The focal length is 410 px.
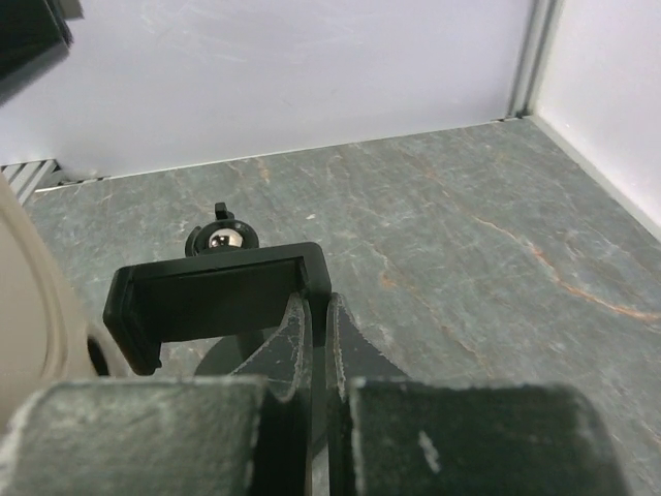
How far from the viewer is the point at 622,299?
1.112ft

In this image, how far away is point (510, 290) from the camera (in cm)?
35.6

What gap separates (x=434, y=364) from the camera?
0.313 m

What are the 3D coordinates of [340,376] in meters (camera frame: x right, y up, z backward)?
(0.002, -0.024, -0.077)

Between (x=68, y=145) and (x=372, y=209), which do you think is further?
(x=68, y=145)

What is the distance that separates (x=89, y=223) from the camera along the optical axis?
0.486m

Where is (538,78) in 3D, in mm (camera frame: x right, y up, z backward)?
(305, 248, -581)

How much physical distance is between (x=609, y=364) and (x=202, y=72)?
22.14 inches

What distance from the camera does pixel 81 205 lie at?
1.689 feet

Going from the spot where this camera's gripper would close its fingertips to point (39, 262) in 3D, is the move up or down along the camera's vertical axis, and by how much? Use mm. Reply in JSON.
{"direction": "up", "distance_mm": 17}

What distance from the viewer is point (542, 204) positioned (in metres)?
0.435

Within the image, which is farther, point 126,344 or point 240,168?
point 240,168

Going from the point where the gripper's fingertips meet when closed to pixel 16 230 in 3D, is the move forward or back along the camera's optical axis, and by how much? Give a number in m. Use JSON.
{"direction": "back", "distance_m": 0.058}

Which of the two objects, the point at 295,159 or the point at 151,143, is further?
the point at 151,143

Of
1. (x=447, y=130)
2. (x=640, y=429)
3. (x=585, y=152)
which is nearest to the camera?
(x=640, y=429)

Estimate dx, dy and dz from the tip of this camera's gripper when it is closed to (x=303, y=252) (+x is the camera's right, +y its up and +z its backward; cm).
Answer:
(-0.7, 1.9, 0.5)

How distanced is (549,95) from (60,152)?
0.723m

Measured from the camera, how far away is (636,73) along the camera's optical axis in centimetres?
42.1

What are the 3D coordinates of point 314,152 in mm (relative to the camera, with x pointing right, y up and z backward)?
(-19, 132, -554)

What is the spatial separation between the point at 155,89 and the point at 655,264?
61.7 cm

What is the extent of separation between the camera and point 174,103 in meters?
0.574

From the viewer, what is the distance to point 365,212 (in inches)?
17.82

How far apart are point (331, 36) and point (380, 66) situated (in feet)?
0.272

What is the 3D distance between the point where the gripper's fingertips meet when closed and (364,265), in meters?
0.249

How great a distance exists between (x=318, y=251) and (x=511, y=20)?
0.570 metres

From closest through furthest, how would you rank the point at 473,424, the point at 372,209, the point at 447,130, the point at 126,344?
the point at 473,424 < the point at 126,344 < the point at 372,209 < the point at 447,130

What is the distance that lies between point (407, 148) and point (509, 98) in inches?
8.66
